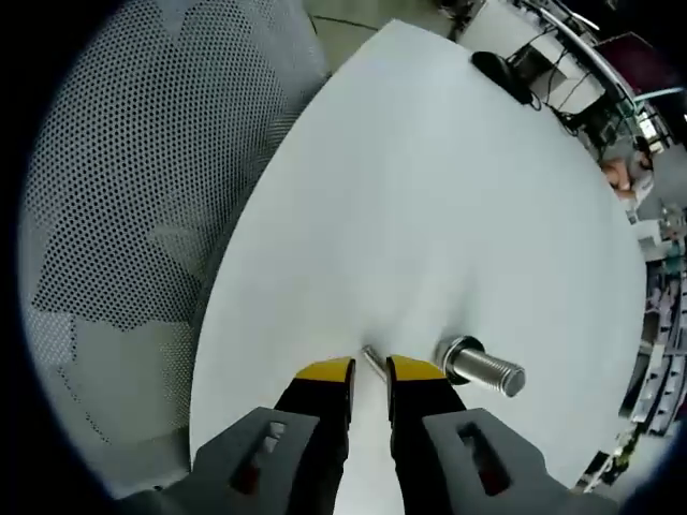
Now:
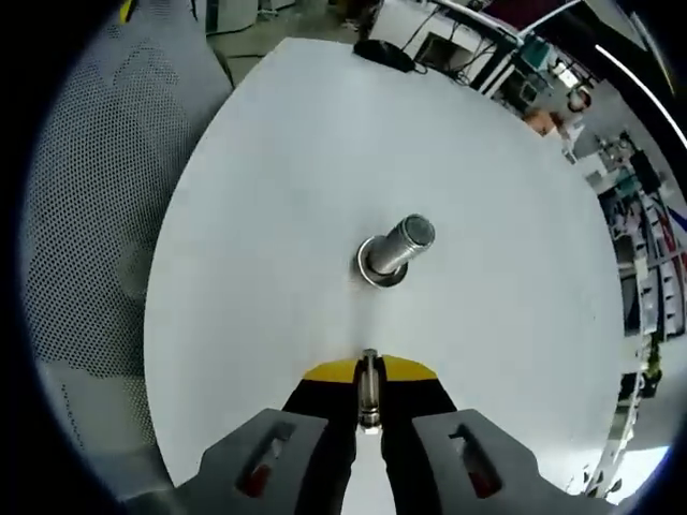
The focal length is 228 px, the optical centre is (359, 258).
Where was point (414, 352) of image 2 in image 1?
hidden
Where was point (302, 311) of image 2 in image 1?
[374, 386]
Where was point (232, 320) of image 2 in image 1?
hidden
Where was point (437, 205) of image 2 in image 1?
[523, 296]
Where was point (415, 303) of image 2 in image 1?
[470, 390]
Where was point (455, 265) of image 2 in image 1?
[514, 359]
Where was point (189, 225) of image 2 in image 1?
[263, 264]
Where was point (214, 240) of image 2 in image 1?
[294, 294]
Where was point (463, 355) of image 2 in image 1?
hidden
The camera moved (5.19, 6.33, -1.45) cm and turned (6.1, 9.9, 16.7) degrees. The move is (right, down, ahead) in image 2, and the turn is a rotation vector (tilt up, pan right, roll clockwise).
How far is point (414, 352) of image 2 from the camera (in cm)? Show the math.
Same point in image 1: hidden, so can't triangulate
Estimated depth ≈ 15.6 cm
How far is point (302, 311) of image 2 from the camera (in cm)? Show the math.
Same point in image 1: (374, 386)
Lens distortion: too large to triangulate
Estimated depth ≈ 14.4 cm
